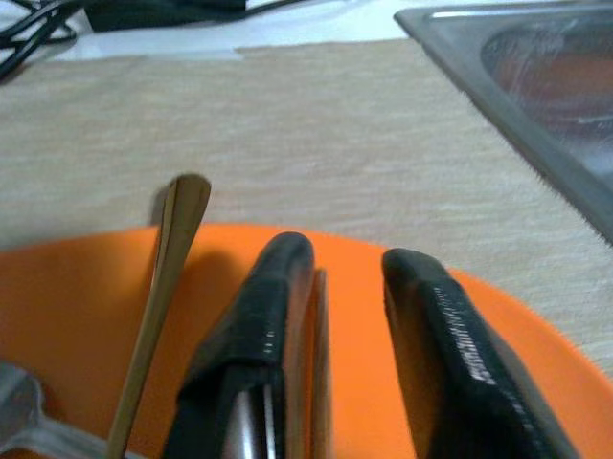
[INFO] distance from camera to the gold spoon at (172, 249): 15 cm
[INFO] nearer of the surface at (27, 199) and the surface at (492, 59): the surface at (27, 199)
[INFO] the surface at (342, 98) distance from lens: 27 cm
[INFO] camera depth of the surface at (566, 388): 12 cm
